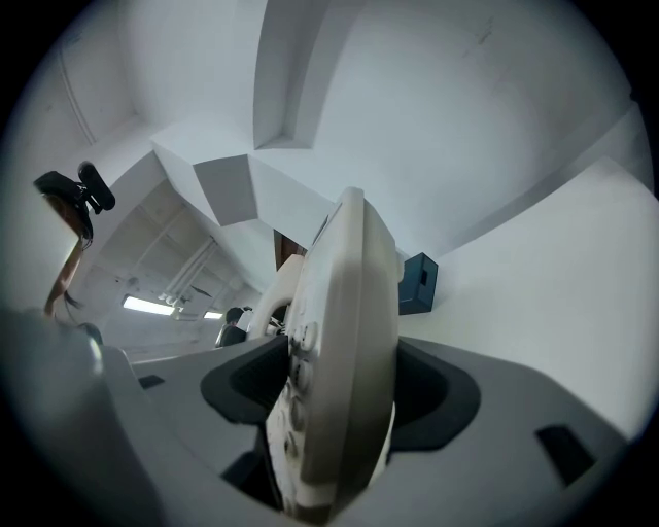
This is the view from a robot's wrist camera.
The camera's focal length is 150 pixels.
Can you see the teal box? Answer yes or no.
Yes.
